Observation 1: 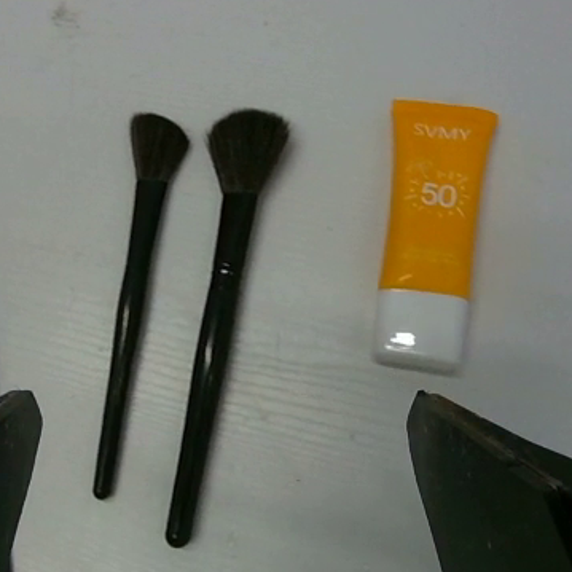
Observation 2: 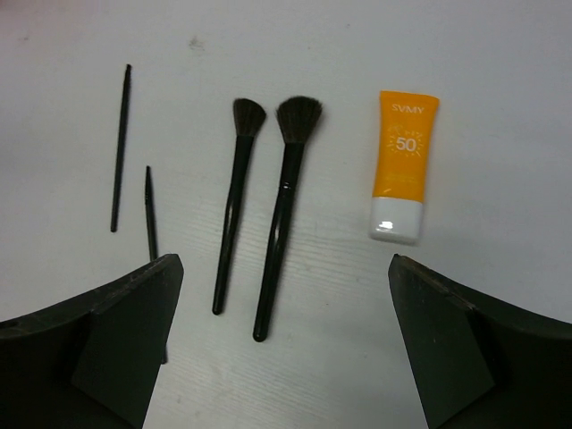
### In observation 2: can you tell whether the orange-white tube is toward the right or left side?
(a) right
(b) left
a

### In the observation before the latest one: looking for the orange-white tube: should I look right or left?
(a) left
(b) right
b

